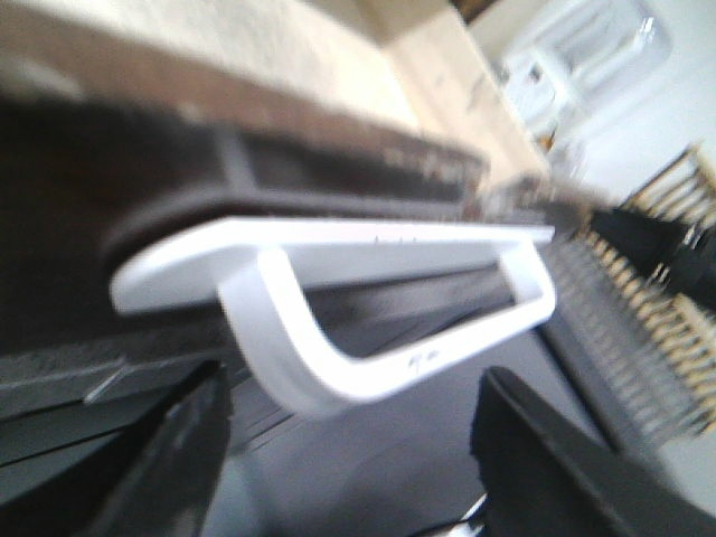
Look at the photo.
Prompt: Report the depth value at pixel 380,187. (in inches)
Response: That's 3.9 inches.

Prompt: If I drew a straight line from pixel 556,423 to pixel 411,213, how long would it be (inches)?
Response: Around 2.1 inches, point to point.

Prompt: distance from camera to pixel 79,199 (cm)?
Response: It's about 6.7 centimetres away.

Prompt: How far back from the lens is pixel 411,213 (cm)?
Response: It's roughly 12.2 centimetres from the lens.

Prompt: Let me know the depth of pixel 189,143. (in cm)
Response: About 6.3 centimetres.

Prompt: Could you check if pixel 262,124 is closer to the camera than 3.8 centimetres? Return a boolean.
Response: False

